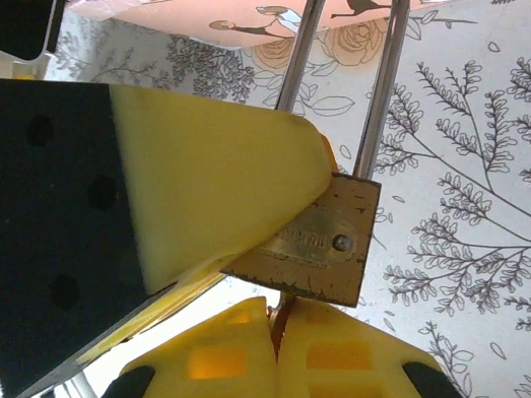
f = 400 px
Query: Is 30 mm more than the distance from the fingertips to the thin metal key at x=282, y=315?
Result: yes
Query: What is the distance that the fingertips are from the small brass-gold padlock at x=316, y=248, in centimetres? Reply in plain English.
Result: The distance separating the small brass-gold padlock at x=316, y=248 from the fingertips is 2.7 cm.
